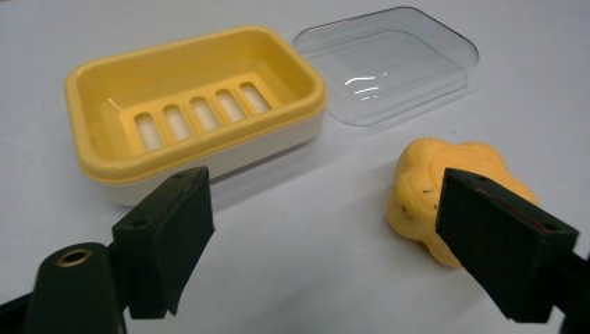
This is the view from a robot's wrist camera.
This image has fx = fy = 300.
camera to the yellow flower-shaped soap distance pls
I'd say 13.2 centimetres.
What's the depth to the yellow soap dish?
It's 18.9 centimetres away.
Does the yellow soap dish surpass 9.6 centimetres in width? Reply YES or NO.
YES
